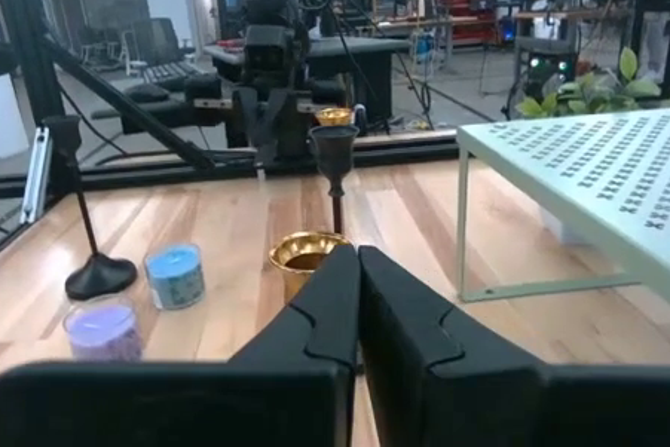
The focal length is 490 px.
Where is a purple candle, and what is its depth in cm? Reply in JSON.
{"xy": [100, 325], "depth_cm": 35.5}
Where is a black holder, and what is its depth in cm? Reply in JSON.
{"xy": [107, 275], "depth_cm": 46.6}
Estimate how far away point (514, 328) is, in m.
0.37
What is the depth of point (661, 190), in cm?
22.4
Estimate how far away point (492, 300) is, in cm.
40.7
